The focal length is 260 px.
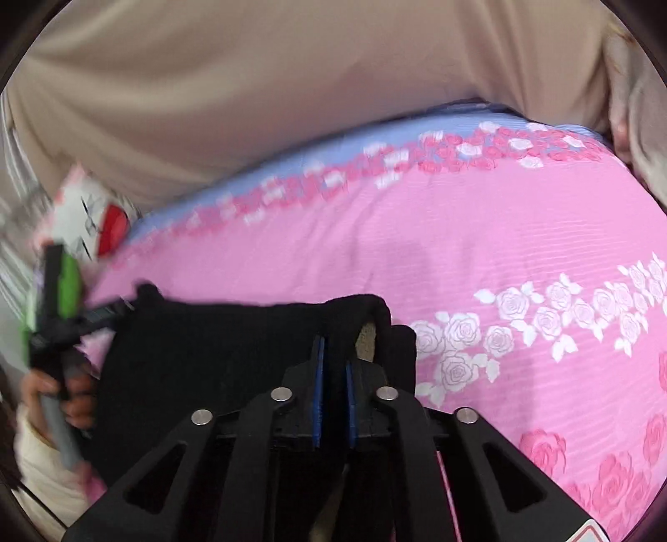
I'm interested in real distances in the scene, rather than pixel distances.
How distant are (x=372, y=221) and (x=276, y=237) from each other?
0.112 metres

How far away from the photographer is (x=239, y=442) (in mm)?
56

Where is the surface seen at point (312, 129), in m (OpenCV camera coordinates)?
(-0.038, -0.258, 0.388)

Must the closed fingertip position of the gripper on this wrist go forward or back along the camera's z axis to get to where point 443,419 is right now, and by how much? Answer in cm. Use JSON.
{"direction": "back", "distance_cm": 5.8}

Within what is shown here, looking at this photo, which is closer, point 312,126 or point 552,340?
point 552,340

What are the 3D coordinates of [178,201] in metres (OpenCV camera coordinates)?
(-0.423, -0.214, 0.584)

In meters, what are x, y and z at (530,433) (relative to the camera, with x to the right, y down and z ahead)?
(0.101, 0.079, 0.087)

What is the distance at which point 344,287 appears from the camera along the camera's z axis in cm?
19.9

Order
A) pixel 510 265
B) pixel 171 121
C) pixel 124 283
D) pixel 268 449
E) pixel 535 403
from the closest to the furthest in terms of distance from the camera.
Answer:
1. pixel 268 449
2. pixel 535 403
3. pixel 510 265
4. pixel 171 121
5. pixel 124 283

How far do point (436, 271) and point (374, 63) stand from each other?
30.7 cm

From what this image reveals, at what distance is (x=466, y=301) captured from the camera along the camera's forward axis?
0.154 meters

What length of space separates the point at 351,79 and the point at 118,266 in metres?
0.684

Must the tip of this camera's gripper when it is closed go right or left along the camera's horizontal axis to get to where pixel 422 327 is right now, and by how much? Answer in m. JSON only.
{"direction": "right", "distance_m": 0.054}

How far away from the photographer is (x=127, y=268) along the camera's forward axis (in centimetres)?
45.9

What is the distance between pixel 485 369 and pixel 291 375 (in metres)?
0.107

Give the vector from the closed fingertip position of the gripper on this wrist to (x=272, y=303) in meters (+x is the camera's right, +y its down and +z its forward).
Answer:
(-0.054, -0.017, 0.086)

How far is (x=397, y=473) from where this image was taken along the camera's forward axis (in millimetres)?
49

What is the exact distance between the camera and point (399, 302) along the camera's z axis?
0.566 feet

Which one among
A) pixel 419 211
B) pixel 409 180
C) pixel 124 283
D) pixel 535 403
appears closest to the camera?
pixel 535 403

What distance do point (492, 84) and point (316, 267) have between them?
40.3cm

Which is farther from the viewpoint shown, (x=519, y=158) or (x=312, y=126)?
(x=312, y=126)

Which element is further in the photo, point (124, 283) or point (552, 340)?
point (124, 283)

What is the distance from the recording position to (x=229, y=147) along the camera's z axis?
409 millimetres

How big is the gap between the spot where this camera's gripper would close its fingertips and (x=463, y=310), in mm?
86

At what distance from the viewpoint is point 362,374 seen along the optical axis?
0.294 ft

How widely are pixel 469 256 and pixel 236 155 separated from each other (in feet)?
1.498

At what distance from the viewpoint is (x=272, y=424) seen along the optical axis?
6.5cm
